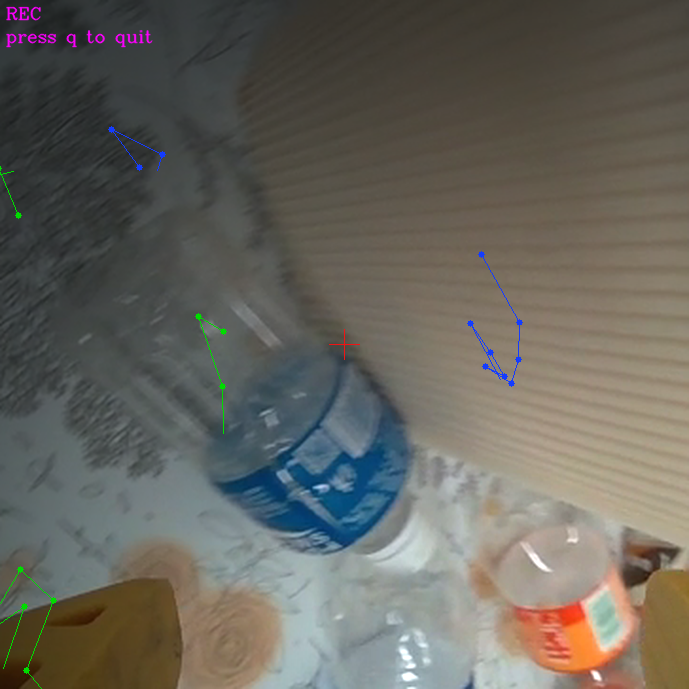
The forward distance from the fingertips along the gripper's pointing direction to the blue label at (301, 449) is 13.0 cm.
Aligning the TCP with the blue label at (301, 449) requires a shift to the left.
